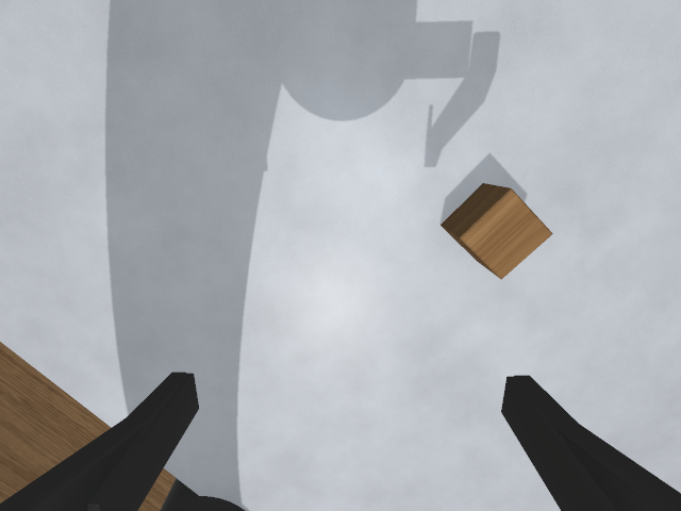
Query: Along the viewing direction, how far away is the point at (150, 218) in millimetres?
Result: 199 mm
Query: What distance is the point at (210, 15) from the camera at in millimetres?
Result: 168 mm
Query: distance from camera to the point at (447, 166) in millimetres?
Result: 191 mm
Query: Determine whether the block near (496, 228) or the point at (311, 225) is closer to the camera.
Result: The block near (496, 228)
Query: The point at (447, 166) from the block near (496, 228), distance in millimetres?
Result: 49 mm
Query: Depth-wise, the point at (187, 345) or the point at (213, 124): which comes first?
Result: The point at (213, 124)
